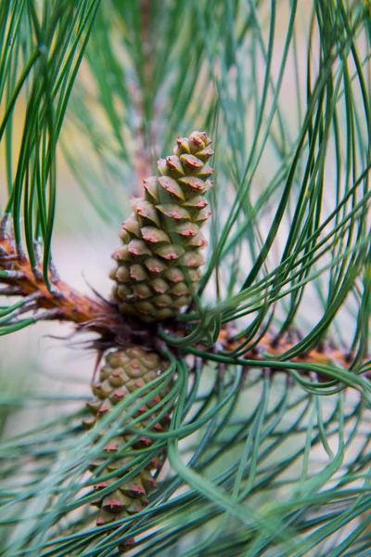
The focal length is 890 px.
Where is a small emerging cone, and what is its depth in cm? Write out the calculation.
Position in the image: (106, 399)
Opposite edges: (119, 548), (132, 347)
Size in the image = sqrt((132 - 119)**2 + (548 - 347)**2) = 201 px
True size ~ 6.2 cm
Depth = focal length * true size / size in the image = 890 * 6.2 / 201 = 27.5 cm
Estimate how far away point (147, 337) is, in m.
0.29
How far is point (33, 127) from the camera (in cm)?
25.2
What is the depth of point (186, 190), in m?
0.26
